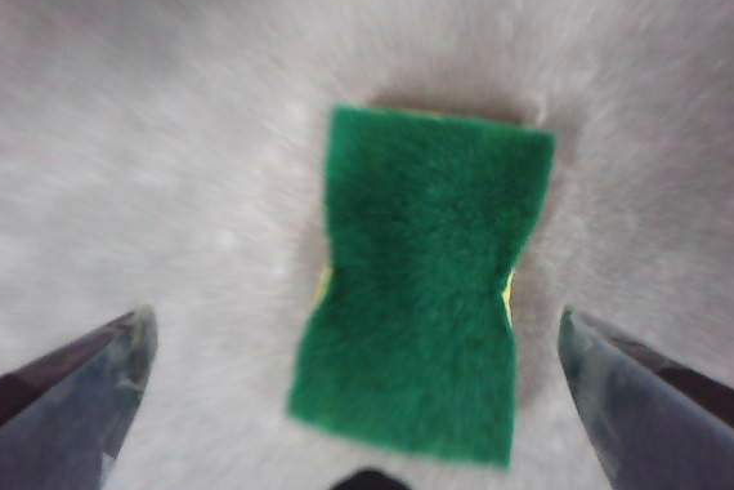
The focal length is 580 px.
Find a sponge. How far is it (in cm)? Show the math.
Position in the image: (421, 276)
Opposite edges: (396, 450), (443, 116)
Apparent size = √((443 − 396)² + (450 − 116)²) = 337 px
Physical size ≈ 9.8 cm
Depth = focal length × physical size ÷ apparent size = 580 × 9.8 ÷ 337 = 16.9 cm
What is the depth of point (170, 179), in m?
0.21
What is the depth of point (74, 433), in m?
0.10
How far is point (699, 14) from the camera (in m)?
0.19
